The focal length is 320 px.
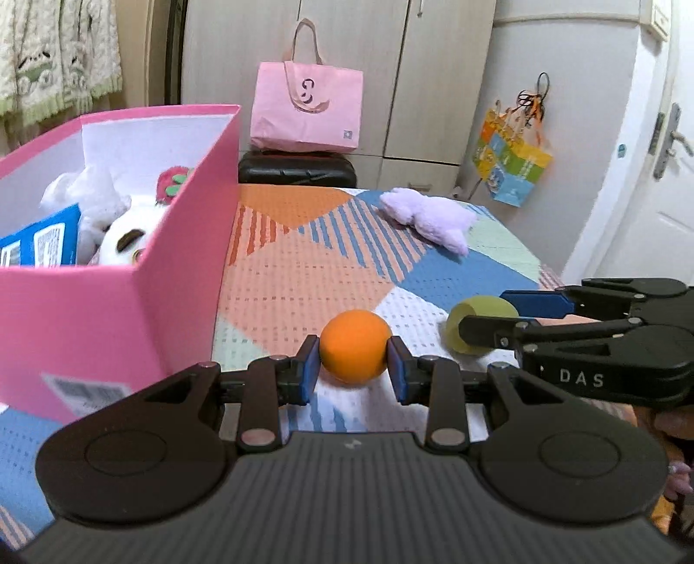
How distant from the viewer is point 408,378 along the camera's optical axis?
0.107 metres

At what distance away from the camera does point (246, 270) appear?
0.255m

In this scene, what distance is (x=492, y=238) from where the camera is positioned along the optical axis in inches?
15.02

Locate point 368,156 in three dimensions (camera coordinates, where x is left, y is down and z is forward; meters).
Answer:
(-0.063, -0.399, 1.115)

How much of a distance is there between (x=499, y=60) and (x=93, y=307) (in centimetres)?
131.9

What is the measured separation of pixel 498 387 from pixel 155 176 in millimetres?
377

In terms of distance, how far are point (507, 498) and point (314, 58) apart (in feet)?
3.552

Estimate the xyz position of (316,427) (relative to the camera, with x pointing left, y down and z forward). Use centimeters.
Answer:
(1.8, 8.4, 15.5)

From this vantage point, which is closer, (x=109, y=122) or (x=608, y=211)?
(x=109, y=122)

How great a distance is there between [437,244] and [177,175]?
10.39 inches

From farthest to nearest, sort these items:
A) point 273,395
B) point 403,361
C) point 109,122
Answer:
point 109,122 > point 403,361 > point 273,395

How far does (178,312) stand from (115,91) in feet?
3.517

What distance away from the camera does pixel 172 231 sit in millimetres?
103

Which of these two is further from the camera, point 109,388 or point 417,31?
point 417,31

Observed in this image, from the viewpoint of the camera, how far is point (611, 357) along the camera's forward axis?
0.303 feet

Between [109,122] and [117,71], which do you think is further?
[117,71]

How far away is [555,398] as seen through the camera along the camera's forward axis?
0.068 m

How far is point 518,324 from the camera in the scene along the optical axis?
0.153 m

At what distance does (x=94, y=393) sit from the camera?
0.095m

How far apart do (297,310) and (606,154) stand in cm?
79.2

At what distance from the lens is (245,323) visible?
8.19 inches

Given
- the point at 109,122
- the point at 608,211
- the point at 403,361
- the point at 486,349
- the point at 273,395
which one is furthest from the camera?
the point at 608,211

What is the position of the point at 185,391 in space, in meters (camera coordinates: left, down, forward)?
(0.047, 0.036, 0.080)
